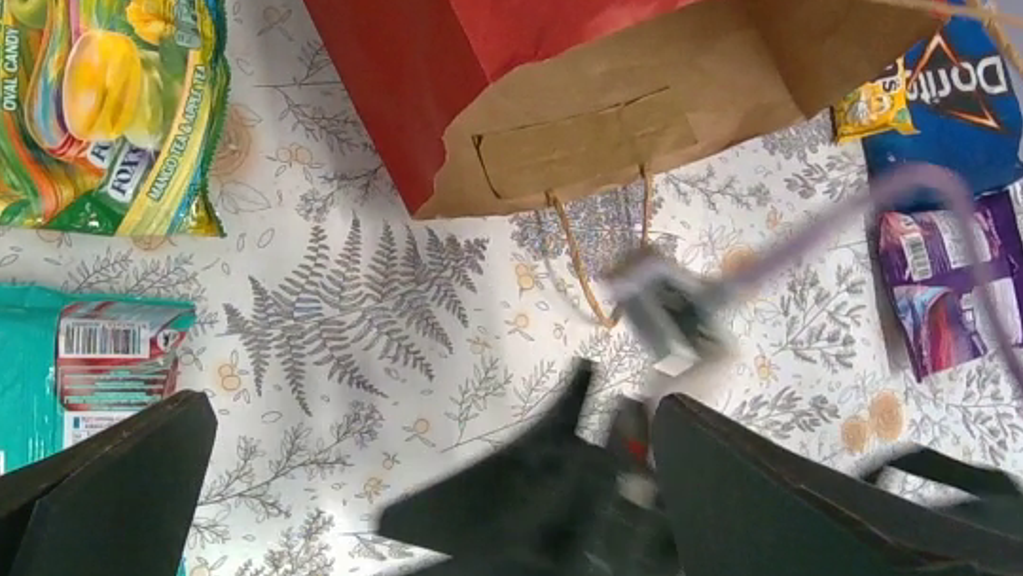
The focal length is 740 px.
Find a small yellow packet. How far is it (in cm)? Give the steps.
Location: (874, 107)
Opposite edges: (835, 109), (906, 96)
Span in pixels = sqrt((906 - 835)^2 + (109 - 96)^2) = 72 px
Real span: about 5.5 cm
Depth = focal length * real span / span in pixels = 740 * 5.5 / 72 = 56.5 cm
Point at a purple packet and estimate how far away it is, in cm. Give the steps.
Location: (921, 245)
Opposite edges: (940, 213), (981, 355)
Span in pixels = sqrt((981 - 940)^2 + (355 - 213)^2) = 148 px
Real span: about 12.0 cm
Depth = focal length * real span / span in pixels = 740 * 12.0 / 148 = 60.0 cm
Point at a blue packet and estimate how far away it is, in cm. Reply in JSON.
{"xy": [967, 120], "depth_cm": 61.1}
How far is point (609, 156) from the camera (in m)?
0.430
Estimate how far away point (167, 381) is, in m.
0.335
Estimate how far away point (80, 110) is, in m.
0.321
